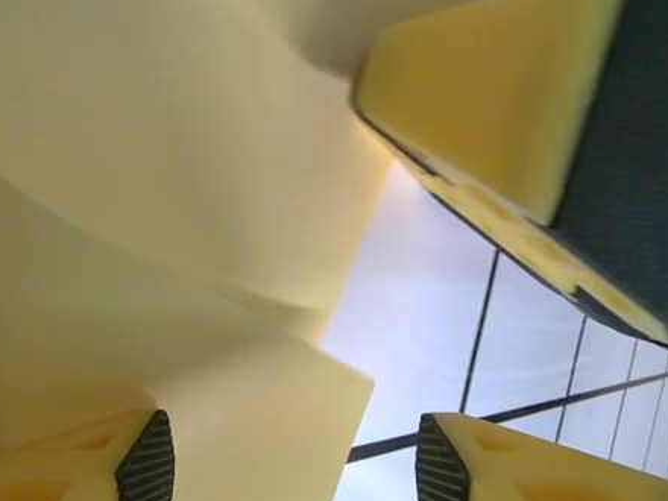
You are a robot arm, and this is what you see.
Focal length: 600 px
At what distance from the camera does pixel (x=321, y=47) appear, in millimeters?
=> Pixel (x=321, y=47) sits about 112 millimeters away.
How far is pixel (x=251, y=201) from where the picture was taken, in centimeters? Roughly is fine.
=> About 11 centimeters from the camera.
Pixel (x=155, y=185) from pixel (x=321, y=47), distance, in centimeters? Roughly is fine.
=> I'd say 4 centimeters.
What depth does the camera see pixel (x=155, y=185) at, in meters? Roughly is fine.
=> About 0.09 meters from the camera.
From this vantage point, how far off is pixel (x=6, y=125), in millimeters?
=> The camera is 72 millimeters from pixel (x=6, y=125).
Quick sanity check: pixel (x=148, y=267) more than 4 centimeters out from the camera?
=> Yes
